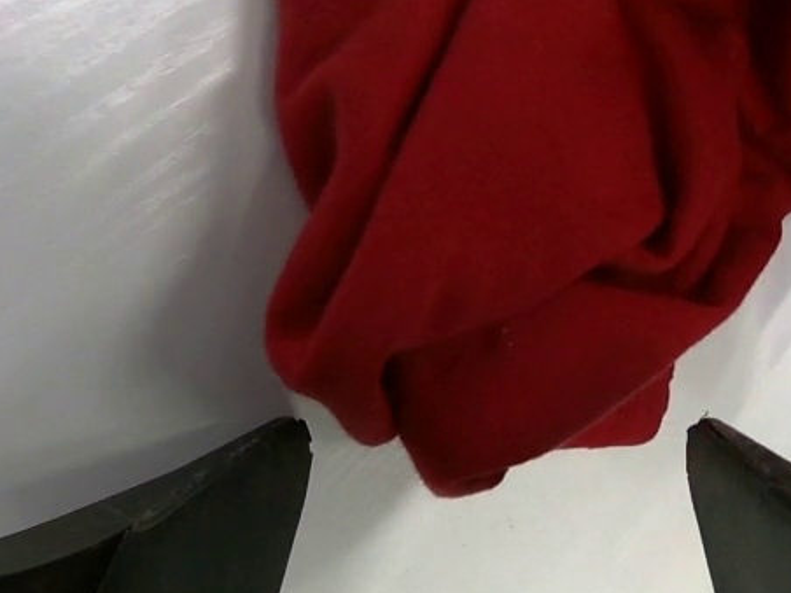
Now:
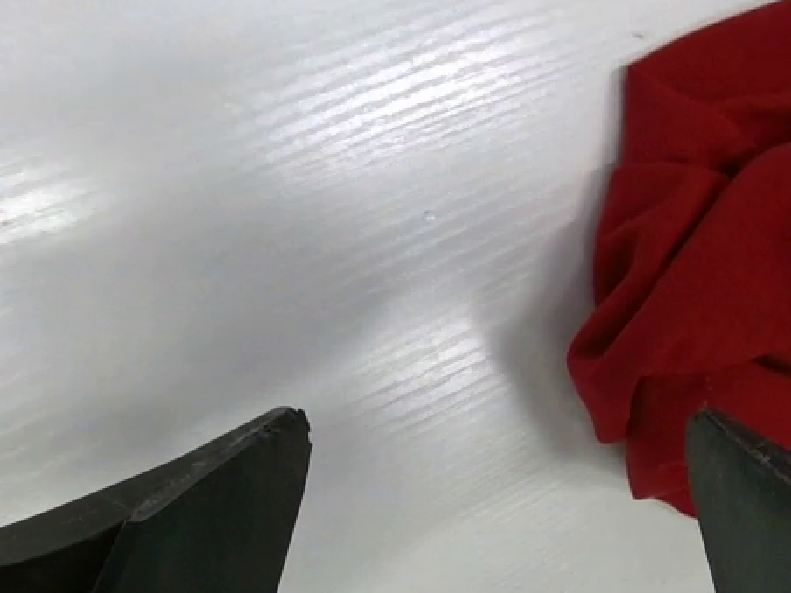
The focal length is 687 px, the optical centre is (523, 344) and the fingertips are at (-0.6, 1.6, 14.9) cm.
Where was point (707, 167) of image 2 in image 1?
out of view
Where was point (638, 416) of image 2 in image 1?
[404, 404]
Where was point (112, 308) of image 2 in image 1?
out of view
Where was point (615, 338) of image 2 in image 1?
[335, 292]
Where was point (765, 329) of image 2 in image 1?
[586, 222]
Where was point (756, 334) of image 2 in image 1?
[573, 240]
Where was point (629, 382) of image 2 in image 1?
[373, 369]
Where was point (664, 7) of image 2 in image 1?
out of view
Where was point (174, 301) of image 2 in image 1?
out of view
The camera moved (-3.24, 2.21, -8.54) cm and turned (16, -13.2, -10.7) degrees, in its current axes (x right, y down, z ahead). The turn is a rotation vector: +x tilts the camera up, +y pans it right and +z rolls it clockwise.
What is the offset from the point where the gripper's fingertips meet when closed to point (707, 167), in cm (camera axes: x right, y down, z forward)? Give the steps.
Match in image 1: out of view, so can't triangulate
Depth ≈ 21.8 cm
Right of the camera = (x − centre x) × depth ÷ focal length = (707 − 523) × 21.8 ÷ 687 = 5.8 cm
Down from the camera = (y − centre y) × depth ÷ focal length = (167 − 344) × 21.8 ÷ 687 = -5.6 cm
From the fingertips = (right, down, depth) − fingertips = (5.8, -5.6, 21.8) − (-0.6, 1.6, 14.9) = (6.4, -7.2, 6.9) cm
If I closed now, would that point be between the fingertips? no
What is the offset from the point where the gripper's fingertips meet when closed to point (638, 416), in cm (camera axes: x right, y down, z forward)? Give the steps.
Match in image 1: (404, 404)
Lens distortion: small
Without the rotation = (404, 404) rotated by (-16, 13.2, 10.7) degrees = (533, 595)
Parallax in y = 595 − 416 = 179 px
Pixels from centre = 595 − 344 = 251 px
Depth = (focal length × move down − pixels from centre × move ahead) ÷ parallax = (687 × 2.21 − 251 × (-8.54)) ÷ 179 = (1518.27 − (-2143.54)) ÷ 179 = 3661.81 ÷ 179 = 20.5 cm
Right of the camera = (x − centre x) × depth ÷ focal length = (638 − 523) × 20.5 ÷ 687 = 3.4 cm
Down from the camera = (y − centre y) × depth ÷ focal length = (416 − 344) × 20.5 ÷ 687 = 2.1 cm
From the fingertips = (right, down, depth) − fingertips = (3.4, 2.1, 20.5) − (-0.6, 1.6, 14.9) = (4.0, 0.5, 5.6) cm
If I closed now, would that point be between the fingertips? no
